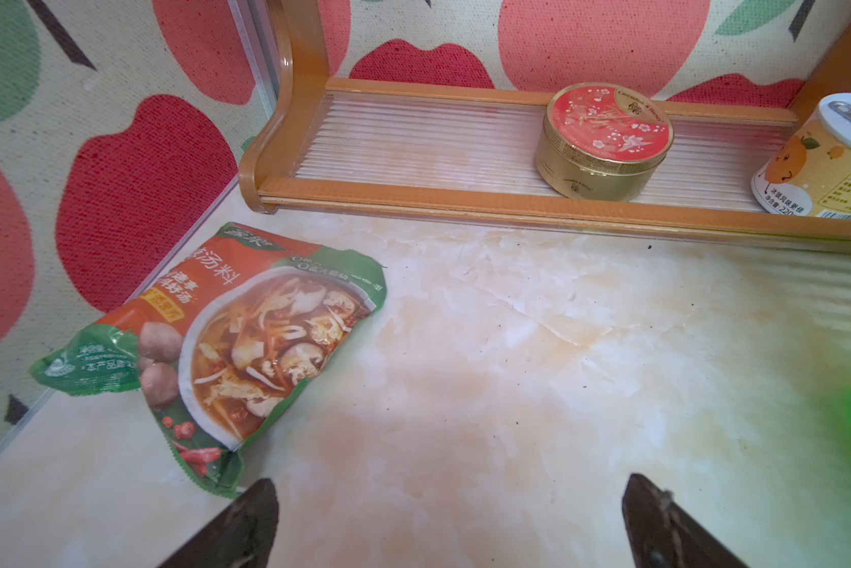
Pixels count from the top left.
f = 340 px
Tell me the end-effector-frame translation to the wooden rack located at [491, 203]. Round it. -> right 3 centimetres, up 4 centimetres and forward 17 centimetres
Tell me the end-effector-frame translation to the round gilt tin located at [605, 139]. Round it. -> right 12 centimetres, up 7 centimetres and forward 22 centimetres
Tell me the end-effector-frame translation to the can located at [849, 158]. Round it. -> right 27 centimetres, up 6 centimetres and forward 18 centimetres
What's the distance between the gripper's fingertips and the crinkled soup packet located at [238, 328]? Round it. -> approximately 14 centimetres
